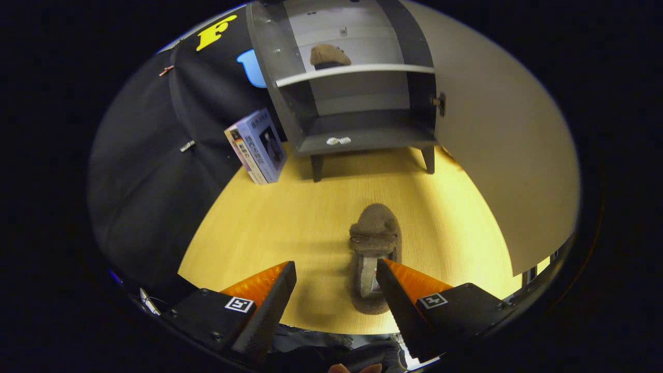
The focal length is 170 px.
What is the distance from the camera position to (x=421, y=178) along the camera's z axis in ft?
1.414

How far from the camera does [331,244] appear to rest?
35.7 centimetres

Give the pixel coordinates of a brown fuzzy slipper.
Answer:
[374,244]

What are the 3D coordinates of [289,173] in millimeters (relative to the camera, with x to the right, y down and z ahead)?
(-160, -78, 579)

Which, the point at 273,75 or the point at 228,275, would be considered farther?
the point at 228,275

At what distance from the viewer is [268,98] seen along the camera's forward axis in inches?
23.80

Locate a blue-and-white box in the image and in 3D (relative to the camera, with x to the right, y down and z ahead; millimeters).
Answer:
(258, 146), at (-230, -161, 453)

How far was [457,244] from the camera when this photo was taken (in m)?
0.276

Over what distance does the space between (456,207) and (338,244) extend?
30.1 centimetres

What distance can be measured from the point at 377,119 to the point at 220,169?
33.70 inches

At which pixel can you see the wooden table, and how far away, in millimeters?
(290, 223), 425 millimeters

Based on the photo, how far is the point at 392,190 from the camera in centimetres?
42.5

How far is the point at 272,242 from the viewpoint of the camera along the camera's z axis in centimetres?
39.4

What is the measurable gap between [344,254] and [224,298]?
29.4cm

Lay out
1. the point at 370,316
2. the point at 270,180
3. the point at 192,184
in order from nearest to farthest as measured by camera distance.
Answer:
the point at 370,316
the point at 270,180
the point at 192,184

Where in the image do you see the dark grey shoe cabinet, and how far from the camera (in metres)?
(358,140), 0.405 metres

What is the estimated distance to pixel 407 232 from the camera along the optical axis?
33.4cm

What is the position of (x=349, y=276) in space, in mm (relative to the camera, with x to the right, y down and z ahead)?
(29, 188, 296)

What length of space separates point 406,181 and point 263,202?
17.08 inches

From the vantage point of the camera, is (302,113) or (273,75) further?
(302,113)

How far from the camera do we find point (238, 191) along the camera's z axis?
0.587 m
